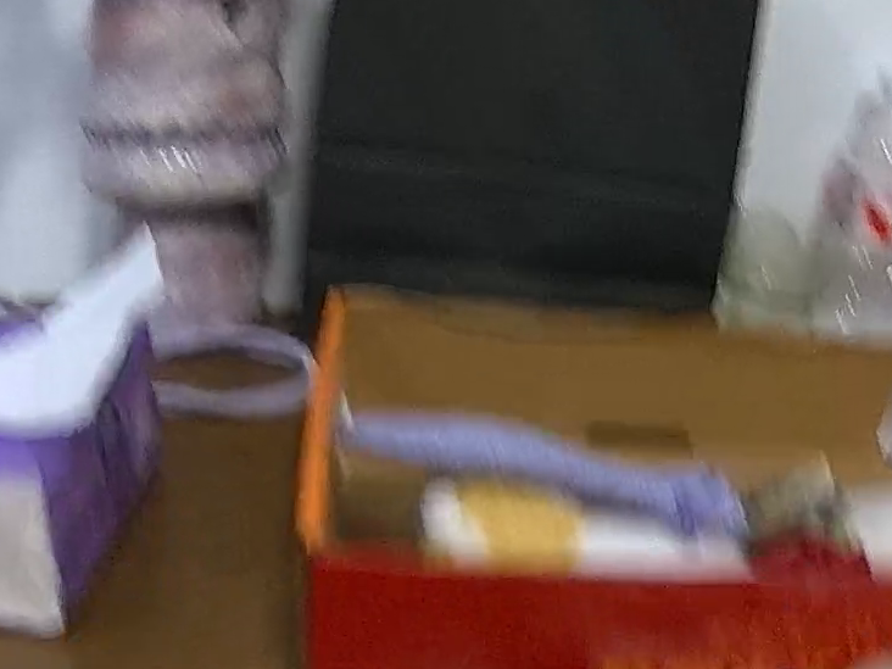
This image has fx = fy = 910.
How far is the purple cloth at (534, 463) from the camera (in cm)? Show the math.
Actual size ≈ 14.2 cm
Edge pixels: (345, 420), (743, 511)
Size in the image = √((743 − 345)² + (511 − 420)²) = 408 px
Depth = focal length × actual size ÷ size in the image = 910 × 14.2 ÷ 408 = 31.7 cm
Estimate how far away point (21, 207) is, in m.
0.630
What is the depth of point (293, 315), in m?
0.618
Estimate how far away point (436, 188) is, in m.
0.524
